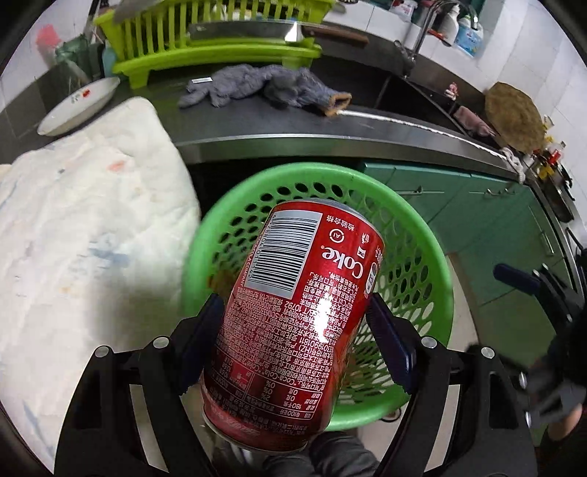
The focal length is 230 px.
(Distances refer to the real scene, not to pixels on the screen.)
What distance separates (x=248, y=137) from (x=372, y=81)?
65.3 centimetres

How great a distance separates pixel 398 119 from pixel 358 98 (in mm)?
446

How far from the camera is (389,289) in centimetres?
29.6

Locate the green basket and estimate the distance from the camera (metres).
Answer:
(422, 257), 0.244 metres

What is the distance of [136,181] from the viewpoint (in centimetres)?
17.7

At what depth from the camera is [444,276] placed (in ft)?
0.694

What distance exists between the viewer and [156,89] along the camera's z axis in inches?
10.33

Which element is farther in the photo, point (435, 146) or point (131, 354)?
point (435, 146)

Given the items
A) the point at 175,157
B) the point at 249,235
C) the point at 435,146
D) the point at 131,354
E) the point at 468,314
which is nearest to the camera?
the point at 131,354

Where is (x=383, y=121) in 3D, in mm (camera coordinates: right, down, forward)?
(141, -184, 306)

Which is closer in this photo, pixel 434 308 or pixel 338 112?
pixel 434 308

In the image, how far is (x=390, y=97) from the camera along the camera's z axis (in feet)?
2.046

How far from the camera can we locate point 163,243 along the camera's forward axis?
19.6cm

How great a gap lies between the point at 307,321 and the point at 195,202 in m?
0.199

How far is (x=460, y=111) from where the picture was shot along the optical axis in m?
0.641

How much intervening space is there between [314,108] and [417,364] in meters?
0.312

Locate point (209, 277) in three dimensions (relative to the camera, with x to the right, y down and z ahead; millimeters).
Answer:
(-74, 35, 186)

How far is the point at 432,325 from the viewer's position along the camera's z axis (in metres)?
0.196

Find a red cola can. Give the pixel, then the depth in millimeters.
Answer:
(293, 315), 80 millimeters
